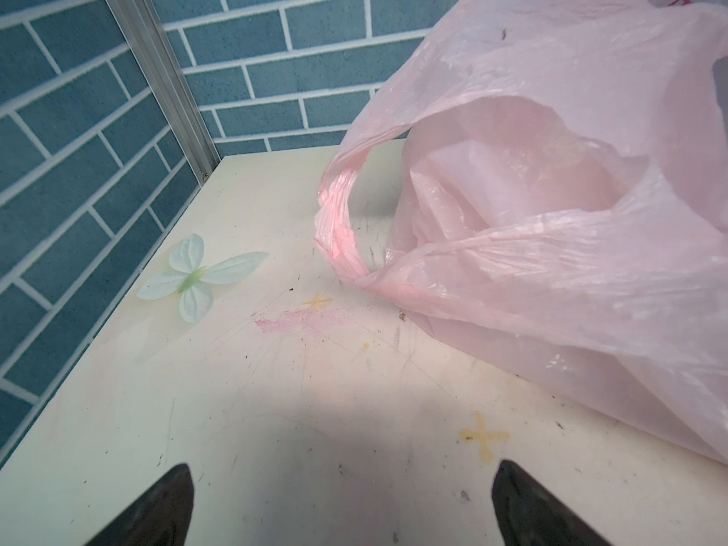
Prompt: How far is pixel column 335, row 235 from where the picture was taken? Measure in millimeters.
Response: 155 mm

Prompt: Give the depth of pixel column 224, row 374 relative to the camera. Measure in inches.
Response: 7.9 in

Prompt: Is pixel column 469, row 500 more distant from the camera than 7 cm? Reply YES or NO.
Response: YES

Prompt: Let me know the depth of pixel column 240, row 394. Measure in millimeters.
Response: 190 mm

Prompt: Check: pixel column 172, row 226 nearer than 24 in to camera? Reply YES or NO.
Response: YES

